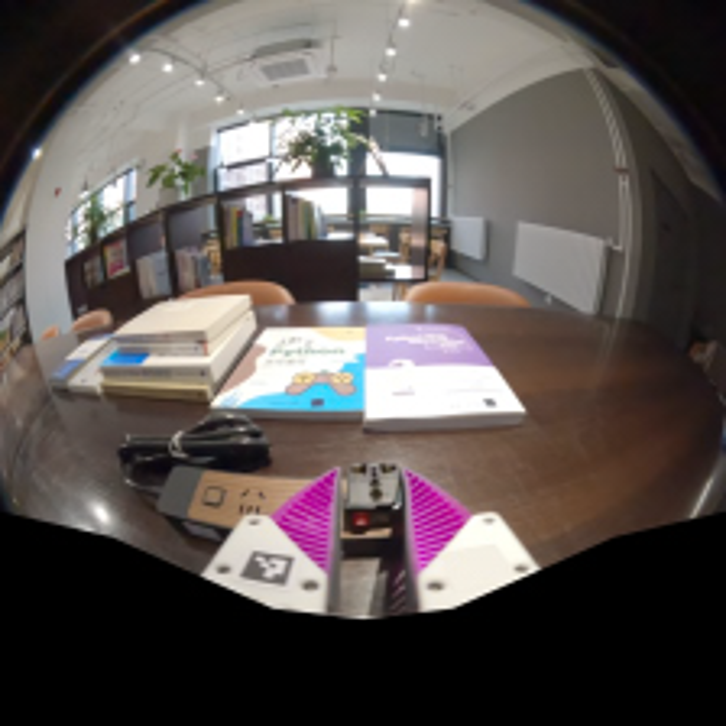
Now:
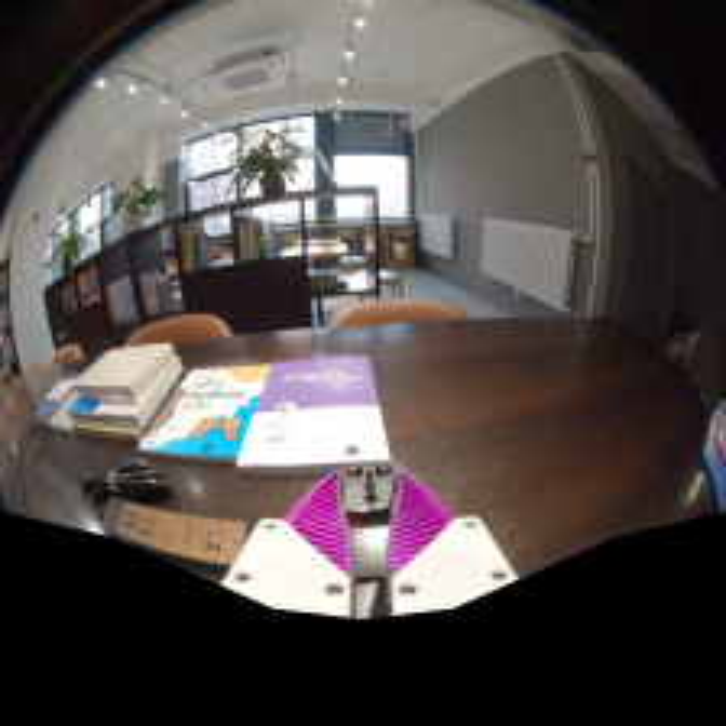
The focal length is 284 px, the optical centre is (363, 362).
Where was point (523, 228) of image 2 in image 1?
[556, 234]
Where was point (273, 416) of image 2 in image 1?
[391, 372]
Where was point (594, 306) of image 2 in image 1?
[623, 312]
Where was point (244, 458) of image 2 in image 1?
[372, 412]
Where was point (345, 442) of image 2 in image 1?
[481, 395]
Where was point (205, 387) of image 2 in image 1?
[291, 344]
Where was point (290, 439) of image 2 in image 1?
[420, 392]
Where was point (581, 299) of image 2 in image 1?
[611, 306]
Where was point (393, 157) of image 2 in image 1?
[426, 157]
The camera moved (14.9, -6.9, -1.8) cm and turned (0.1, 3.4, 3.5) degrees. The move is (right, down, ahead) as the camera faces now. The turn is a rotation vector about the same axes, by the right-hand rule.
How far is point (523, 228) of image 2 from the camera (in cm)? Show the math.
Same point in image 1: (556, 234)
Lens distortion: too large to triangulate
Depth ≈ 228.1 cm
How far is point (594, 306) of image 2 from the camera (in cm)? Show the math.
Same point in image 1: (623, 312)
Lens distortion: too large to triangulate
Depth ≈ 162.6 cm
